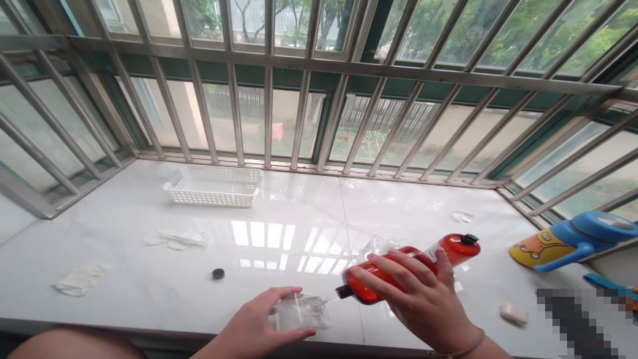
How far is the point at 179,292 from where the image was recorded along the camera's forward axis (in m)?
0.38

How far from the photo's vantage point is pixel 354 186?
0.93m

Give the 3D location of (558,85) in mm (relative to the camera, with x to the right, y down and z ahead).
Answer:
(587, -294, 697)

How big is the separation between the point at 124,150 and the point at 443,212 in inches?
52.24

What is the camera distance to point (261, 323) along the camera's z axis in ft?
0.90

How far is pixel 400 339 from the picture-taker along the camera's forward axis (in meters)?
0.39

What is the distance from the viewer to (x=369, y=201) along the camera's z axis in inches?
39.90

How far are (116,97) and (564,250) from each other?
4.361 ft

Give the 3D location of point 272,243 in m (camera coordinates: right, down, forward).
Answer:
(-0.279, 0.515, 1.281)

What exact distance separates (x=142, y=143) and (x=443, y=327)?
1096 mm

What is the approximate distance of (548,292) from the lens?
54.1cm

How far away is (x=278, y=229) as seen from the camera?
118.8 centimetres

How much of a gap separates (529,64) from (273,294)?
95.3 cm

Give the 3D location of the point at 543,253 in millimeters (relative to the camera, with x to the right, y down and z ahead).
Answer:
(535, 239, 575)

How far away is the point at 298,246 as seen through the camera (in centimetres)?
149.5

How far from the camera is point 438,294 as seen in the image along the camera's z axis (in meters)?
0.28
